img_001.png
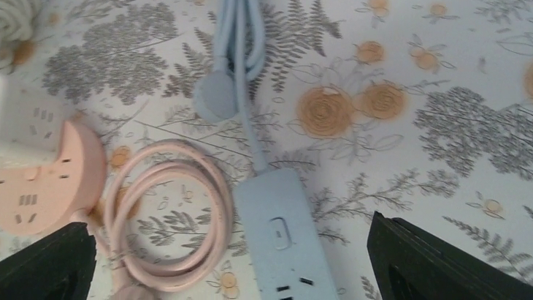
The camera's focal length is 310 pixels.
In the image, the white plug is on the left.
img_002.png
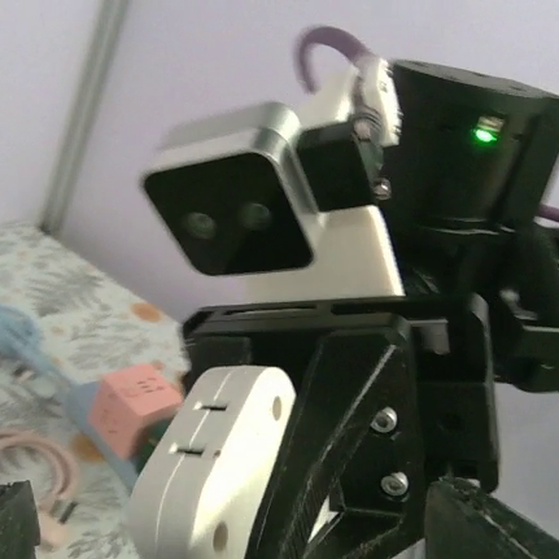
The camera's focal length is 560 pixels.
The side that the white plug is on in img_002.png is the left.
